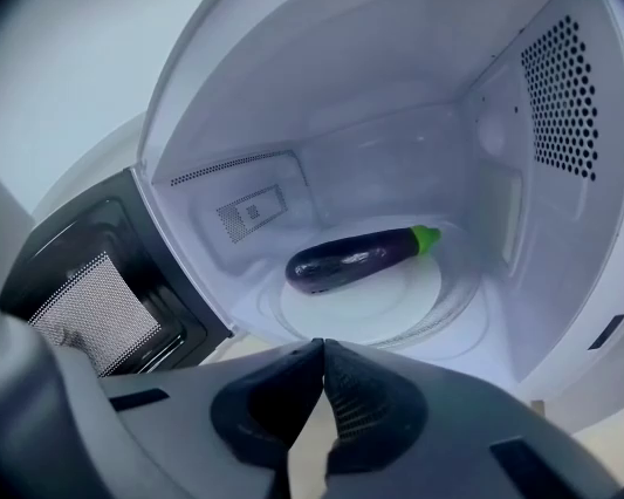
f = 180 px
How far would I have to move to get from the eggplant near (357,258) to the turntable near (415,303) in a straight line?
A. 0.048 meters
B. 0.073 meters
B
How far away does the turntable near (415,303) sit from the point where this was shot?
A. 0.069 meters
B. 0.148 meters
B
Need to know the nearer one: the eggplant near (357,258) or the surface at (246,199).
A. the surface at (246,199)
B. the eggplant near (357,258)
B
If I'm looking through this camera, how far away is the surface at (240,247)?
A. 0.242 meters
B. 0.491 meters
A
What's the straight distance from the surface at (360,121) over to the surface at (361,138)?
A. 0.028 meters
B. 0.061 meters
C. 0.013 meters
A
Out of the surface at (170,299) and the surface at (360,121), which is closer in?
A. the surface at (170,299)
B. the surface at (360,121)
A
What is the distance between the camera and the surface at (361,138)?
A. 0.123 meters
B. 0.247 meters
C. 1.001 meters
D. 0.497 meters
B
